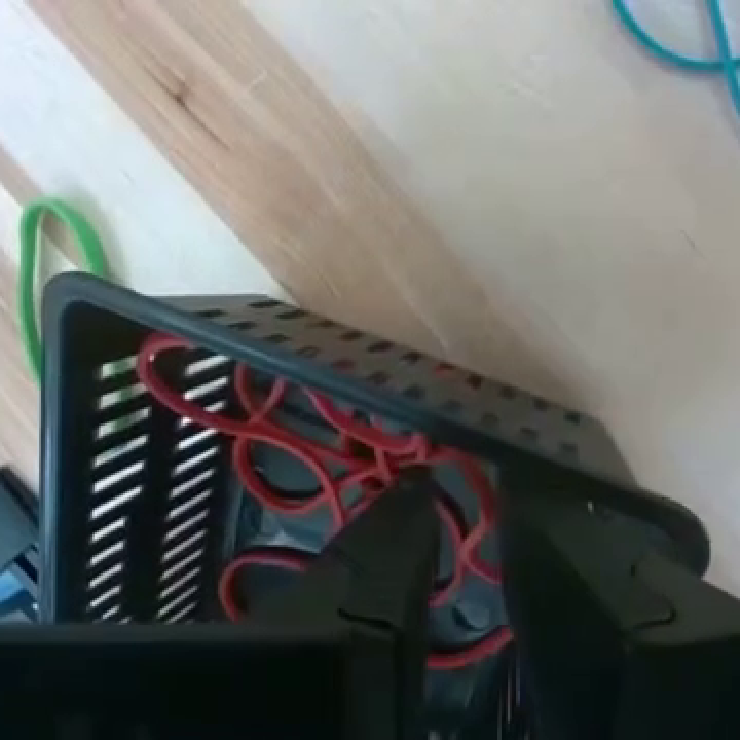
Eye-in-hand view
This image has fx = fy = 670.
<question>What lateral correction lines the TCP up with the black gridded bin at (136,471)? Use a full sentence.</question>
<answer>The left/right displacement of the black gridded bin at (136,471) relative to the tool tip is 6.9 centimetres left.</answer>
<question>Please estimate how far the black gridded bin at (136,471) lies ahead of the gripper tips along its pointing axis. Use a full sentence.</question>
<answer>Only counting the approach direction, the black gridded bin at (136,471) is forward of the fingertip plane by 3.5 centimetres.</answer>
